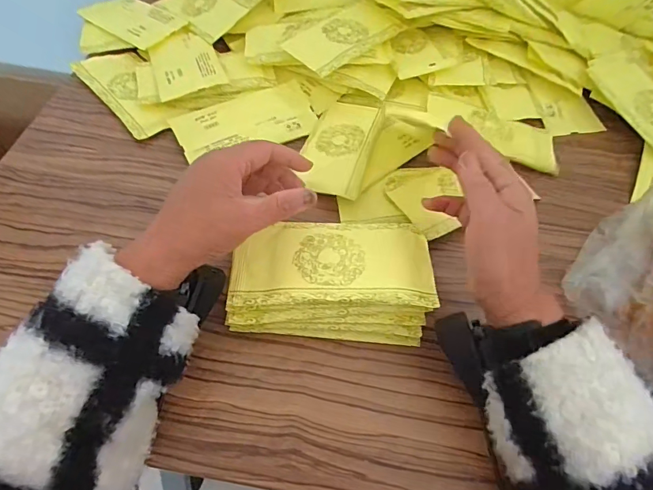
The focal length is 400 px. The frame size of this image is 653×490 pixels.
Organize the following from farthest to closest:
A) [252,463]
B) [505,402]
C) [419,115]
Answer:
1. [419,115]
2. [252,463]
3. [505,402]

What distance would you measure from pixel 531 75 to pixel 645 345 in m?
0.42

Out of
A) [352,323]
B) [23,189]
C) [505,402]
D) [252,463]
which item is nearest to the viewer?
[505,402]

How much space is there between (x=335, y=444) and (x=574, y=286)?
0.26m

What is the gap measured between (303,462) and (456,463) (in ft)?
0.39

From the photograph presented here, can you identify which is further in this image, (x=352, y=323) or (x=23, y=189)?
(x=23, y=189)

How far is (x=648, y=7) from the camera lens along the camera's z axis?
0.55 metres

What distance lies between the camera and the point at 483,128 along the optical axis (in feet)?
1.63

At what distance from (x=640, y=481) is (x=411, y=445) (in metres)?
0.15

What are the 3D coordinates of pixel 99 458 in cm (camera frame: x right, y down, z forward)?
(-14.5, 13.6, 25.8)

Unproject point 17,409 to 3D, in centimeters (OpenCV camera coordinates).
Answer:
(-18.2, 9.7, 23.7)

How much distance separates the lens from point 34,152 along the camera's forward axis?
0.47m

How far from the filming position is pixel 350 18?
54.9 cm

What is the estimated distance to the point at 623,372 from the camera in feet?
0.87

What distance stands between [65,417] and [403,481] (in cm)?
24.2

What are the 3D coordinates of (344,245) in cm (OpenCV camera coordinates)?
(1.6, 0.1, 35.8)

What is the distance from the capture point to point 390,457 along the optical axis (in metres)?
0.32

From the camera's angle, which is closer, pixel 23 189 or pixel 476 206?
pixel 476 206

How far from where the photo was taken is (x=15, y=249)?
1.300 ft

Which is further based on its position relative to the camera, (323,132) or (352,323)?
(323,132)

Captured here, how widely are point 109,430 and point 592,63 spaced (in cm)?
68.5

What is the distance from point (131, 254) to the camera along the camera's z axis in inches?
10.67

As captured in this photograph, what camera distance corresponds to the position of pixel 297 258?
35.1 cm
